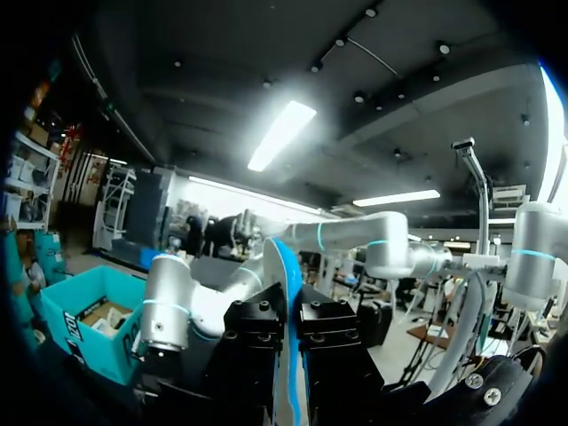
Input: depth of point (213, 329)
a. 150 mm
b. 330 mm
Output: b
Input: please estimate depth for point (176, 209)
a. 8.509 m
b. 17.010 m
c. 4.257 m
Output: c
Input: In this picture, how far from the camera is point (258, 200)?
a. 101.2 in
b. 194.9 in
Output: b
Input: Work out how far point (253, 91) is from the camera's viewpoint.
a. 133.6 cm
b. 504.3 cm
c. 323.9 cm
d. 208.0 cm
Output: d
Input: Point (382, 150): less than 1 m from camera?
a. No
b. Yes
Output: a
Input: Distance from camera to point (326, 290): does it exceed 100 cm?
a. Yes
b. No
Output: a
